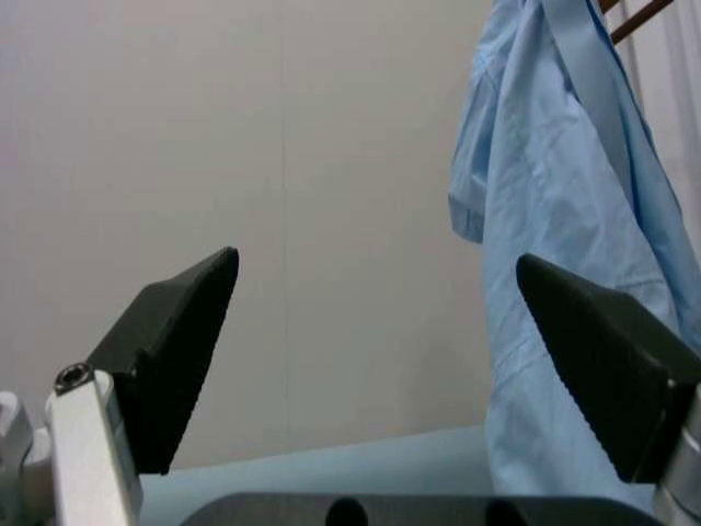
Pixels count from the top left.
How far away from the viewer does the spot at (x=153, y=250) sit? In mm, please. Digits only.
747
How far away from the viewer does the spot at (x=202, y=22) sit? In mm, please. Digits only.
849
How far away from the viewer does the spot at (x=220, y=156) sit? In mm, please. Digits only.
816
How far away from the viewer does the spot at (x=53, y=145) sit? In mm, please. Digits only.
723
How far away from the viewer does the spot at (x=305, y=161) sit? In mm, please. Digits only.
868
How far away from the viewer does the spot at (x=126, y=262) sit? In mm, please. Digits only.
729
